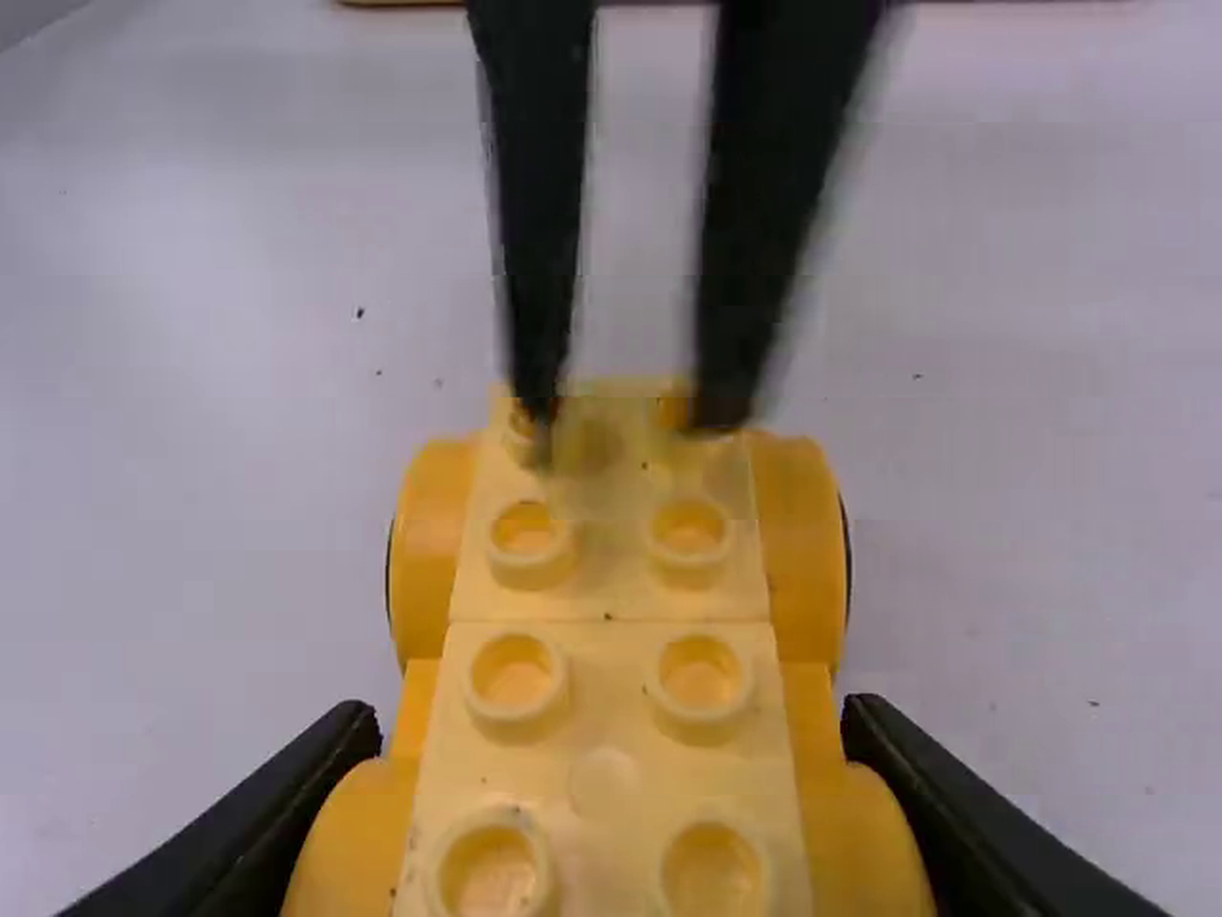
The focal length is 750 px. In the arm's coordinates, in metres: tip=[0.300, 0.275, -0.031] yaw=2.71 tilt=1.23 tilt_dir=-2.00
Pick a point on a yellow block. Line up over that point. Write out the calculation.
Yellow block: at (608, 765)
Spot straight below the gripper: (618, 741)
Gap right in the image ~ 0.000 m
Gap up in the image ~ -0.014 m
Image right, in the arm's axes = (cos(yaw), sin(yaw)) = (cos(2.71), sin(2.71)) = (-0.908, 0.418)
Image up, in the arm's axes = (-sin(yaw), cos(yaw)) = (-0.418, -0.908)
Move = gap right * image right + gap up * image up = 0.000 * (-0.908, 0.418) + (-0.014) * (-0.418, -0.908) = (0.006, 0.013) m
New position = tip + move = (0.300, 0.275) + (0.006, 0.013) = (0.306, 0.288) m
Distance to move = sqrt(0.006**2 + 0.013**2) = 0.014 m
Lined up before the move (within 0.02 m)? 0.014 < 0.02, so yes
